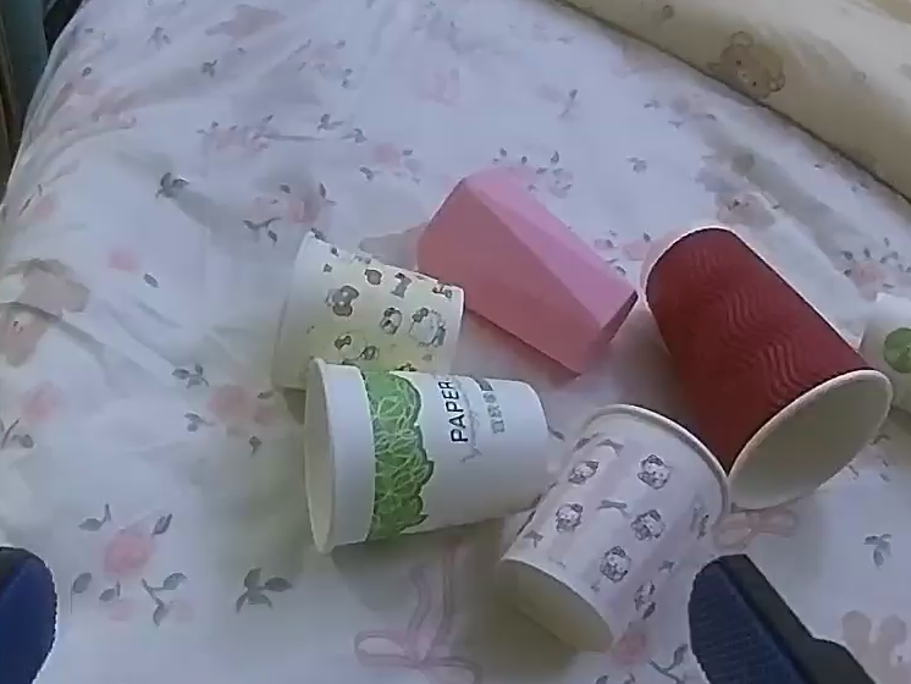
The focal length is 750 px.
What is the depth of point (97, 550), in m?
0.27
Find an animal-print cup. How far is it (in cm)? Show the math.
Pixel: (365, 314)
Edge pixels: (283, 307), (454, 345)
Span in the image = sqrt((454 - 283)**2 + (345 - 307)**2) = 175 px
True span ~ 6.9 cm
Distance = focal length * true span / span in the image = 750 * 6.9 / 175 = 29.6 cm
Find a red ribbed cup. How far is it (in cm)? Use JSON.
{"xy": [757, 353], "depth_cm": 28.2}
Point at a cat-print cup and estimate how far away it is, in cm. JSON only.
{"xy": [608, 524], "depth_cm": 23.9}
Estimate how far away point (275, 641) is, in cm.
25.5
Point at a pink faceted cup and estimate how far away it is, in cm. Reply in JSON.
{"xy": [524, 285], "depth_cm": 33.5}
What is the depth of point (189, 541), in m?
0.28
